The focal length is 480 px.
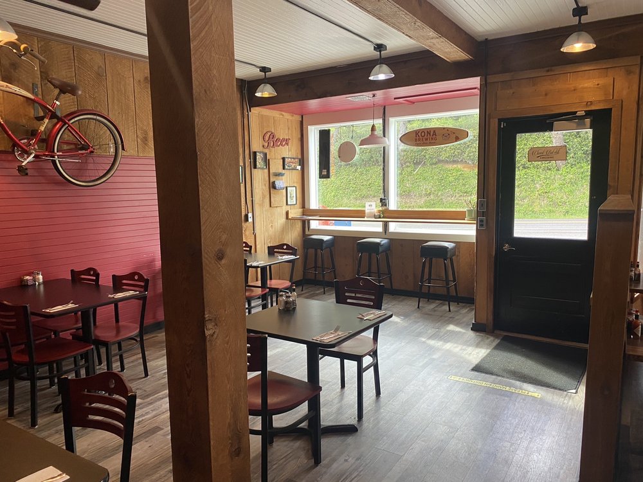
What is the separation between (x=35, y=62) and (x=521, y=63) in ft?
14.3

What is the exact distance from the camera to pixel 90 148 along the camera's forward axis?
4.31 m

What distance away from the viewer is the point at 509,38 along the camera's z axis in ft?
14.7

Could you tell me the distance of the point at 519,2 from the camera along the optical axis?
364 centimetres

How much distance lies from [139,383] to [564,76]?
14.8 ft

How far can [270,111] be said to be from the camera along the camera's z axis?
22.4 feet

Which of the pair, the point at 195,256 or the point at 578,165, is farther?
the point at 578,165

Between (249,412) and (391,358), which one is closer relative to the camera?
(249,412)

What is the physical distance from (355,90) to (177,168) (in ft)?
14.1

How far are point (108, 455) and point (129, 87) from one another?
355 cm

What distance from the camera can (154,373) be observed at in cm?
398

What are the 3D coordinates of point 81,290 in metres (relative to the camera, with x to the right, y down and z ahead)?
(-1.94, 0.40, 3.85)

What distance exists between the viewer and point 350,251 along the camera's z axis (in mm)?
7172

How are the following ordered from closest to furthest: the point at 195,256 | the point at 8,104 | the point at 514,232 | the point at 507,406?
the point at 195,256, the point at 507,406, the point at 8,104, the point at 514,232

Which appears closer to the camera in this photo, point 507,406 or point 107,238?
point 507,406

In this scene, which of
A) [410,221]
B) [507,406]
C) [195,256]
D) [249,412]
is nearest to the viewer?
[195,256]

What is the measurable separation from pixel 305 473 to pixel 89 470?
148 cm

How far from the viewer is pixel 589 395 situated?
2330 mm

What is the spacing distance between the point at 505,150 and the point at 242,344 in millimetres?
3802

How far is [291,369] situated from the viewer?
4059 mm

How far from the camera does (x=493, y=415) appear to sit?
126 inches

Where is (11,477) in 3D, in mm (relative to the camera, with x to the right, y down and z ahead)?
(-899, 687, 1379)

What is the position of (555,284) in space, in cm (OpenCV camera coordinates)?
(223, 41, 454)
